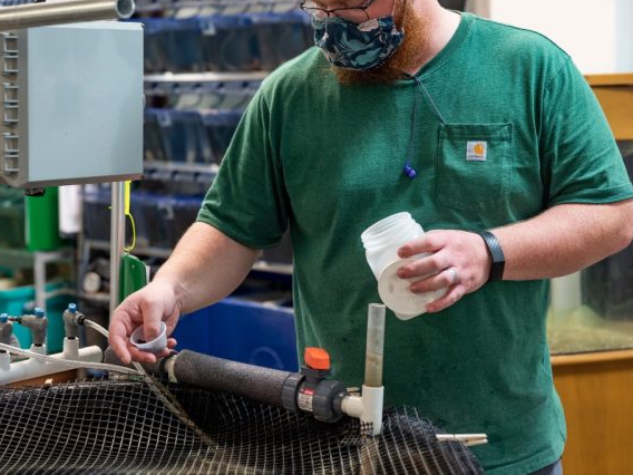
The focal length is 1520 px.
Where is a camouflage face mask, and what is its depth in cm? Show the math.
Position in the image: (357, 41)
Edge pixels: (314, 39), (401, 41)
Size in the image = √((401 - 314)² + (41 - 39)²) = 87 px
True size ≈ 13.3 cm
Distance = focal length · true size / size in the image = 1520 · 13.3 / 87 = 232.4 cm
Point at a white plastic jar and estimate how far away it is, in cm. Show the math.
Position in the image: (390, 263)
Edge pixels: (385, 219), (408, 319)
Size in the image = √((408 - 385)² + (319 - 219)²) = 103 px
True size ≈ 13.8 cm
Distance = focal length · true size / size in the image = 1520 · 13.8 / 103 = 203.7 cm
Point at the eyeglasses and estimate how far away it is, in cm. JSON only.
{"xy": [348, 10], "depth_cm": 232.9}
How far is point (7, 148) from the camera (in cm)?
193.2
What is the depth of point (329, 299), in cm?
235.0
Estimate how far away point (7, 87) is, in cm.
192.5
